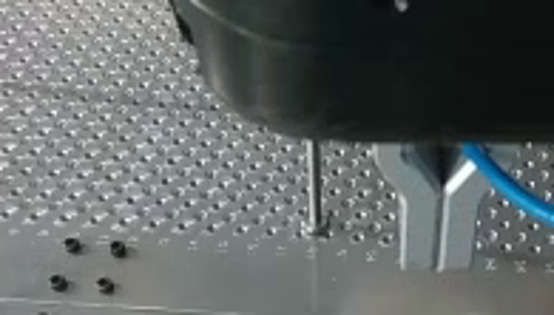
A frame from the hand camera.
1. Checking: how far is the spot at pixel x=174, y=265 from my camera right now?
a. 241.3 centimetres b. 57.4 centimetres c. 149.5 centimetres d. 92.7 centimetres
b.
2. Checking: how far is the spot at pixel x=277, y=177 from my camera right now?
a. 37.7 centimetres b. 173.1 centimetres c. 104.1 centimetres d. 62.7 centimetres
d.
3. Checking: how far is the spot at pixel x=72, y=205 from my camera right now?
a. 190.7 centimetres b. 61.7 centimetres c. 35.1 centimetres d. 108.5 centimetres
b.
